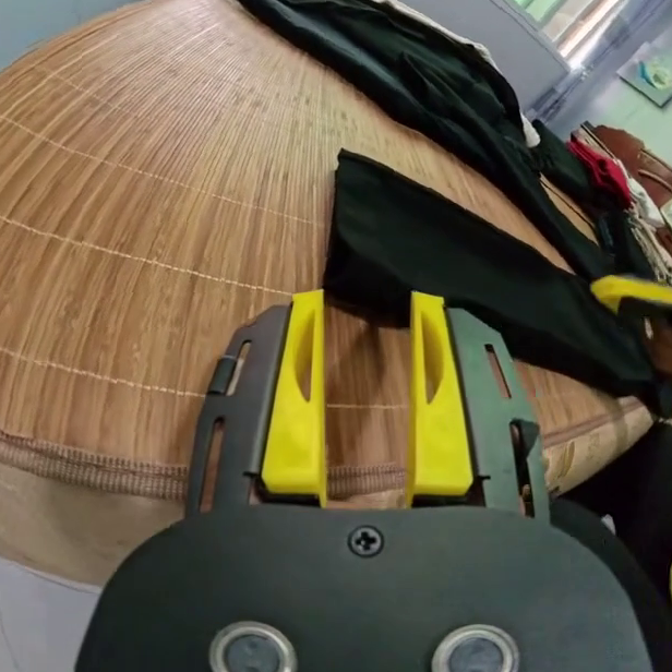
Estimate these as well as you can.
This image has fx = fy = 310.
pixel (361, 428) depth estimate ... 10in.
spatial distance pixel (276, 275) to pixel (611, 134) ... 153in.
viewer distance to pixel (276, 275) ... 11in.
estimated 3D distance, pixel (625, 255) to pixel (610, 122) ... 114in.
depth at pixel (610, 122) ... 81in.
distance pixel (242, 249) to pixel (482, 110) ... 41in.
